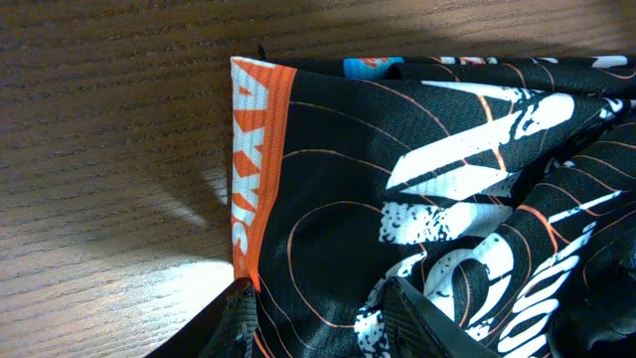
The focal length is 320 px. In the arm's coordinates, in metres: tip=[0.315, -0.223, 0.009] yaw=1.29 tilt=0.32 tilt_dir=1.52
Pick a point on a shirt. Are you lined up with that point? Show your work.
Shirt: pixel (328, 149)
Where the gripper would land: (317, 293)
Offset right in the picture ≈ 0.003 m
Offset up in the picture ≈ 0.044 m
Picture right, in the arm's axes = (cos(yaw), sin(yaw)) = (cos(1.29), sin(1.29)) = (0.277, 0.961)
Picture up, in the arm's axes = (-sin(yaw), cos(yaw)) = (-0.961, 0.277)
Move = offset right * picture right + offset up * picture up = 0.003 * (0.277, 0.961) + 0.044 * (-0.961, 0.277) = (-0.041, 0.015) m
New position = tip + move = (0.315, -0.223) + (-0.041, 0.015) = (0.274, -0.208) m
Distance to move = sqrt((-0.041)^2 + 0.015^2) = 0.044 m
Lined up (within 0.02 m)? 0.044 >= 0.02, so no
